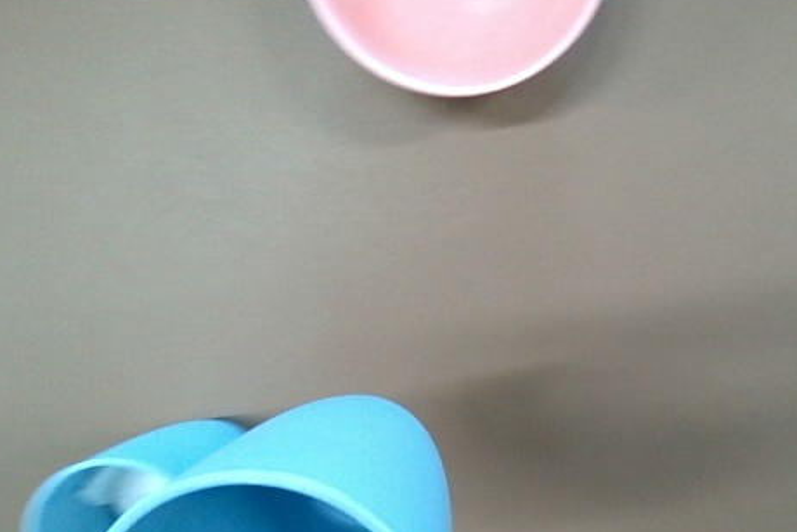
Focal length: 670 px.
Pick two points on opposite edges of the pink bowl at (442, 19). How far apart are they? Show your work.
Real size ~ 11.5 cm
Edge pixels: (321, 21), (588, 21)
Size in pixels = 588 - 321 = 267 px
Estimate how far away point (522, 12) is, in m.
0.32
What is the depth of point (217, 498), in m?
0.18
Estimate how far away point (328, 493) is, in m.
0.13
